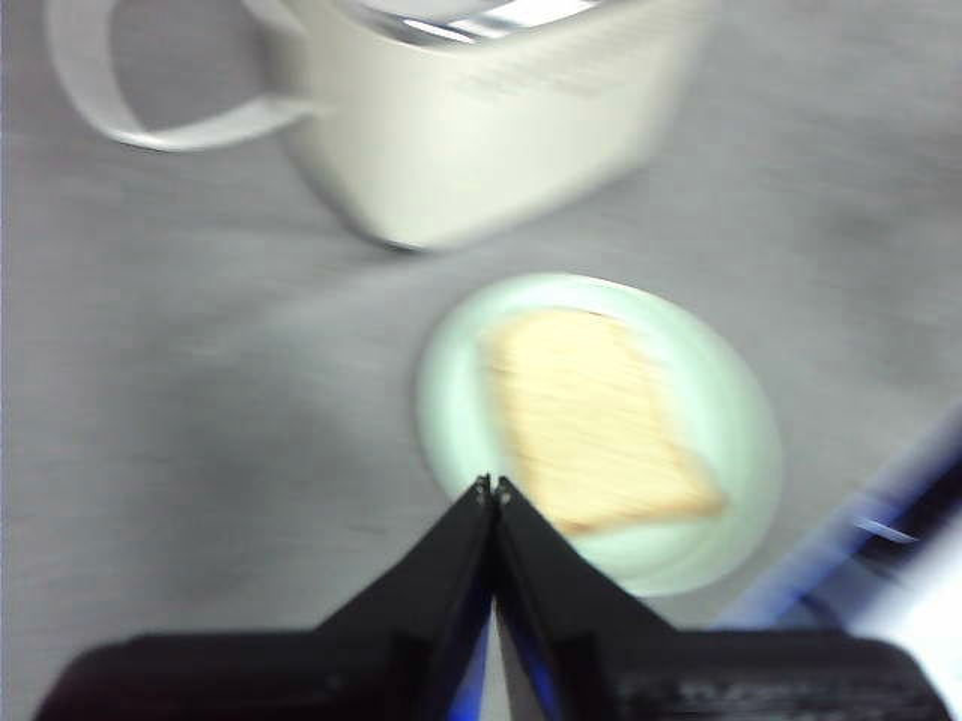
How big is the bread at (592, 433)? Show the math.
Actual span ≈ 15.0 cm
Edge pixels: (533, 314), (638, 525)
Span in the image = √((638 - 533)² + (525 - 314)²) = 236 px
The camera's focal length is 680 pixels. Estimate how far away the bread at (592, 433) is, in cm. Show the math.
Depth = focal length × actual span / span in the image = 680 × 15.0 / 236 = 43.2 cm
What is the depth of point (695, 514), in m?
0.404
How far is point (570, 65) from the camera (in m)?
0.372
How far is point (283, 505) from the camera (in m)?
0.381
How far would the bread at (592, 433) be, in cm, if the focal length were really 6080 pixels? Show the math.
Depth = focal length × actual span / span in the image = 6080 × 15.0 / 236 = 386.4 cm
